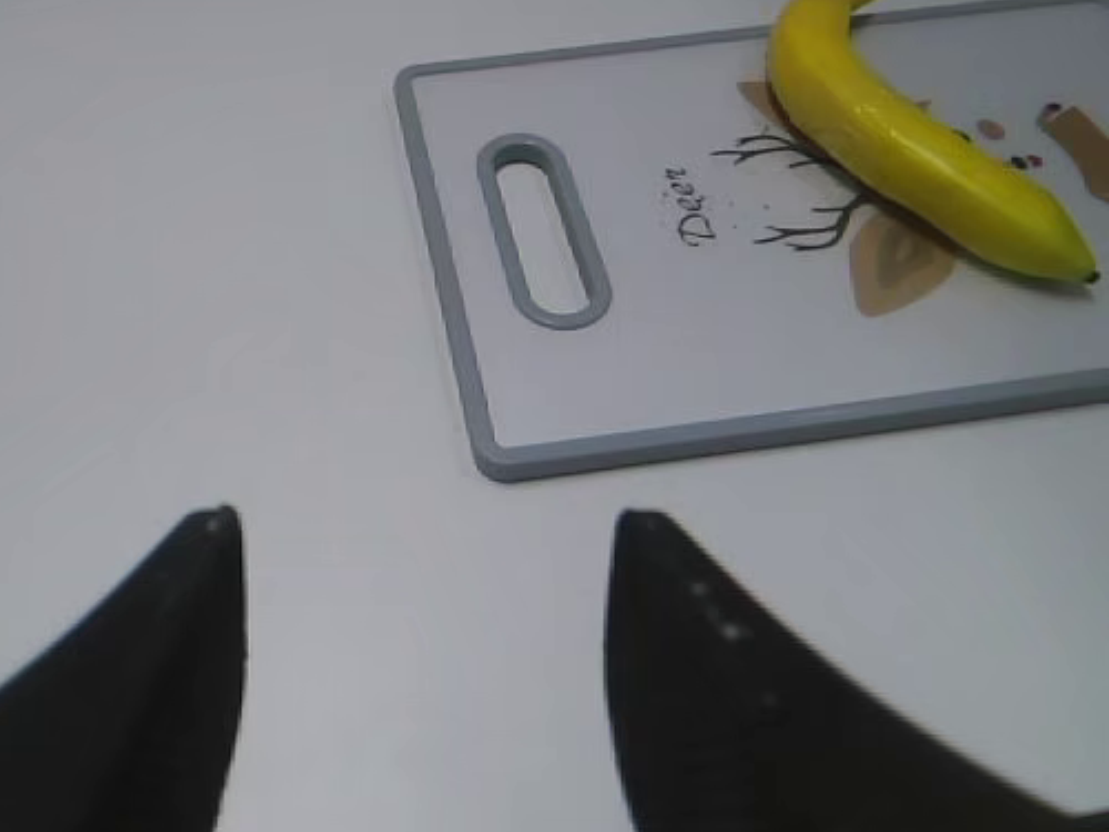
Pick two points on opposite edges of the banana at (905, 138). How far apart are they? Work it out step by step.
Real size ≈ 15.7 cm
Opposite edges: (790, 2), (1018, 271)
Size in the image = √((1018 - 790)² + (271 - 2)²) = 353 px
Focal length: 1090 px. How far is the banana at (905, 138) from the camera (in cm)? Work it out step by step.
Depth = focal length · real size / size in the image = 1090 · 15.7 / 353 = 48.5 cm
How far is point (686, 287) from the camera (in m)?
0.432
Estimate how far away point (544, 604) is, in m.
0.356
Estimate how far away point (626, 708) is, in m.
0.111
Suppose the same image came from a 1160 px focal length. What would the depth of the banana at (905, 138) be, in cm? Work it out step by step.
Depth = focal length · real size / size in the image = 1160 · 15.7 / 353 = 51.6 cm
